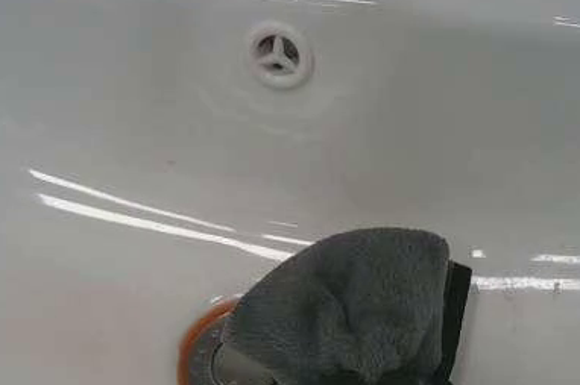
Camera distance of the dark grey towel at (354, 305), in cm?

20.6 cm

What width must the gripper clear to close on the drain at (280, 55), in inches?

1.1 in

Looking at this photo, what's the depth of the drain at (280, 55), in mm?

244 mm

